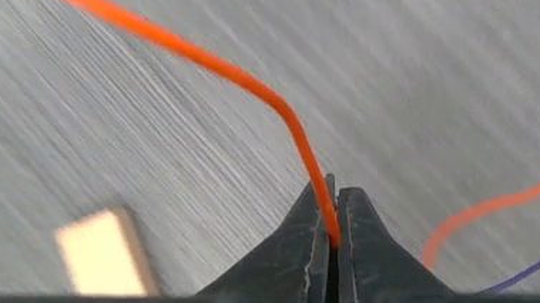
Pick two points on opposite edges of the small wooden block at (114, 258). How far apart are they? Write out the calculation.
Real size ≈ 2.8 cm
Opposite edges: (68, 274), (141, 249)
Size in pixels = √((141 − 68)² + (274 − 249)²) = 77 px
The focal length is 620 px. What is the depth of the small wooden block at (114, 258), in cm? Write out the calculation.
Distance = focal length × real size ÷ size in pixels = 620 × 2.8 ÷ 77 = 22.5 cm
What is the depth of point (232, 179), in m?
0.250
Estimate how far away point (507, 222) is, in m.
0.244
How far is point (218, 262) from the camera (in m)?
0.247
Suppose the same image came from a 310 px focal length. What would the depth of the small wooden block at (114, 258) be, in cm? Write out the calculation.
Distance = focal length × real size ÷ size in pixels = 310 × 2.8 ÷ 77 = 11.3 cm
